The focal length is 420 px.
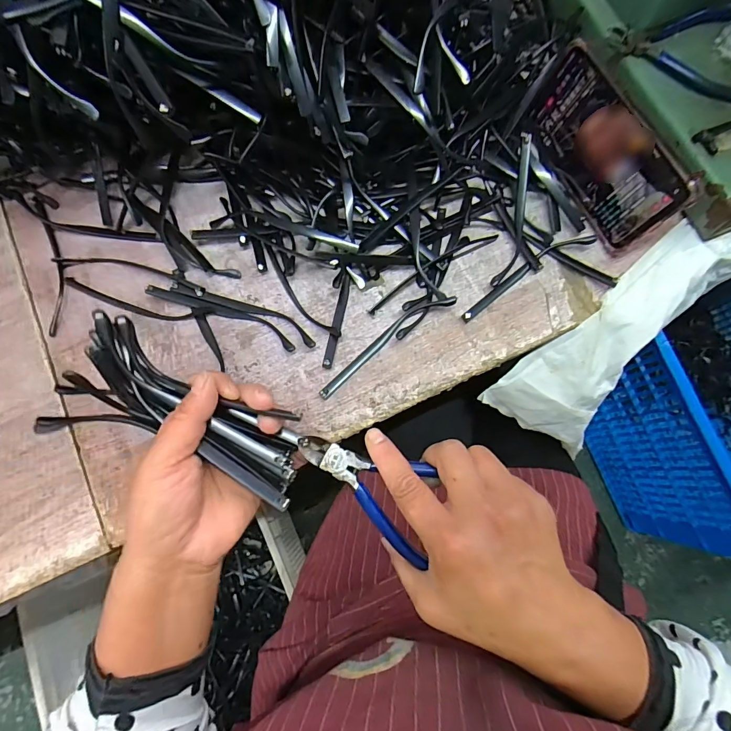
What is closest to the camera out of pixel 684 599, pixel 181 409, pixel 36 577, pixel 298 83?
pixel 181 409

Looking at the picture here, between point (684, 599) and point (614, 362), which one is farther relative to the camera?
point (684, 599)

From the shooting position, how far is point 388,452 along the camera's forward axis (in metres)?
0.256

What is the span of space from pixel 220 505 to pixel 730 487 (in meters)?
0.792

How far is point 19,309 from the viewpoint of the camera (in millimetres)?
372

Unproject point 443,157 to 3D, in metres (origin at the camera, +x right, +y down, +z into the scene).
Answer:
(0.066, -0.175, 0.353)

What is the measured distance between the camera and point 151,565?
0.733 ft

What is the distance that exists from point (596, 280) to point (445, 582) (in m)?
0.295

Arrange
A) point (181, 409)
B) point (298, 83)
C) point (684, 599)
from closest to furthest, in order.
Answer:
1. point (181, 409)
2. point (298, 83)
3. point (684, 599)

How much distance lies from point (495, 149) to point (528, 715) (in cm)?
40.8

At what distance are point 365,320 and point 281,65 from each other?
192 mm

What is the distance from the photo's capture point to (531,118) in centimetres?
40.0

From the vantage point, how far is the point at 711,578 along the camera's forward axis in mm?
1011

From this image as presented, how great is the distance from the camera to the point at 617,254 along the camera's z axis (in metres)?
0.379

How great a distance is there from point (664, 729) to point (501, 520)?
0.436 ft

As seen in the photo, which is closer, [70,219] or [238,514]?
[238,514]

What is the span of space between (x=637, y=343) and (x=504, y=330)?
0.125 meters

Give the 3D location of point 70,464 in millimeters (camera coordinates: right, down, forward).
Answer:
(-240, 80, 341)

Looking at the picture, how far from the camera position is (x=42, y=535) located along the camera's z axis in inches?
13.04

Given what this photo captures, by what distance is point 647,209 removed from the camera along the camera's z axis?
338mm

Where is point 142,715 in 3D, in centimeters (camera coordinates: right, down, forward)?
(-12.3, 19.3, 23.2)

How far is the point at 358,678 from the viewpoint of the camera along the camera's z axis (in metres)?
0.244

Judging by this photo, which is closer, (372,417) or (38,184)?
(372,417)
